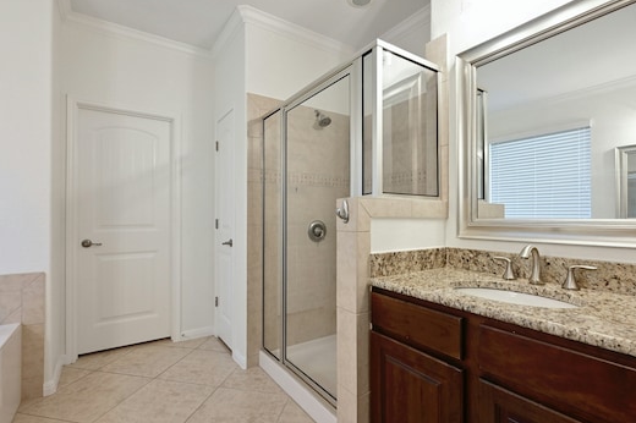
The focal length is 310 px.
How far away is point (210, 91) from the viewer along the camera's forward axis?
2.97 m

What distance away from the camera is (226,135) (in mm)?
2717

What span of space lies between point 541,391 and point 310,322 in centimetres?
169

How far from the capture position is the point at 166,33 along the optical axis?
2.65 m

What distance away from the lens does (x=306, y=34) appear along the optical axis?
2.60m

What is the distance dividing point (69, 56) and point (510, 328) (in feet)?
10.7

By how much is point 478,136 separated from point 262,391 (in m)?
1.97

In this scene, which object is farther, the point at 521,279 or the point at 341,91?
the point at 341,91

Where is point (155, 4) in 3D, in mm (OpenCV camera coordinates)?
(-1191, -1520, 2282)

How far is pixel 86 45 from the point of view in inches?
96.4

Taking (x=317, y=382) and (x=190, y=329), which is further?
(x=190, y=329)

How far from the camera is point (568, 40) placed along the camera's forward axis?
122 centimetres

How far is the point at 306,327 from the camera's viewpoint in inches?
90.7

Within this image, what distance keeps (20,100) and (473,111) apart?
2.58 meters

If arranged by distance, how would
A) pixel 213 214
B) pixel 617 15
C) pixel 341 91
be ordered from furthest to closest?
pixel 213 214, pixel 341 91, pixel 617 15

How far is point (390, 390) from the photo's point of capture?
3.93ft

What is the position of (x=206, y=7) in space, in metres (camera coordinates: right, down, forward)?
(-0.84, -1.52, 2.32)

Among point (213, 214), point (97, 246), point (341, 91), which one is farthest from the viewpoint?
point (213, 214)

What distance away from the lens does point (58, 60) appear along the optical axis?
7.14 ft

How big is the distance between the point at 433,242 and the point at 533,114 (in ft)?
2.28

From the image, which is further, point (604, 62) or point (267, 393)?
point (267, 393)

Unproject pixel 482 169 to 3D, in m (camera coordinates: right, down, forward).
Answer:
(0.78, -0.20, 1.49)

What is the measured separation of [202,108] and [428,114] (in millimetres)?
2159
